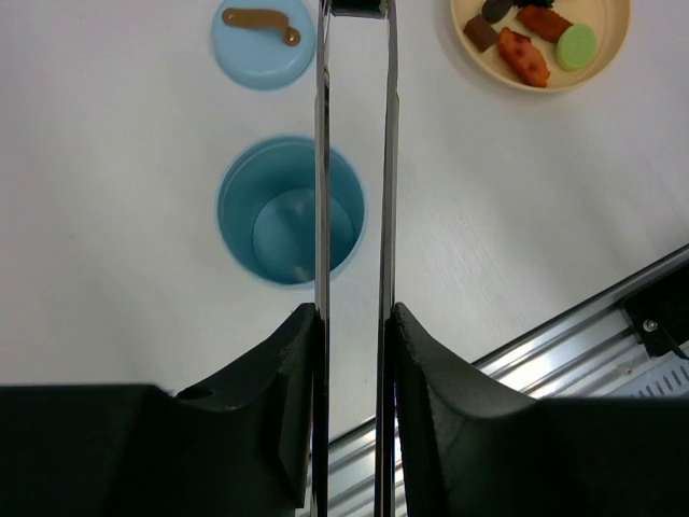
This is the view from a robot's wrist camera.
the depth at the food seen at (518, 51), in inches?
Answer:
17.5 in
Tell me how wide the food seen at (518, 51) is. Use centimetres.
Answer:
3.3 cm
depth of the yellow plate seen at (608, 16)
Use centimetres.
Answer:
46.6 cm
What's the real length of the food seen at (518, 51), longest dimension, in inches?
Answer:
3.0 in
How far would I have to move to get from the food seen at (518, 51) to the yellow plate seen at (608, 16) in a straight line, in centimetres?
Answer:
12.4 cm
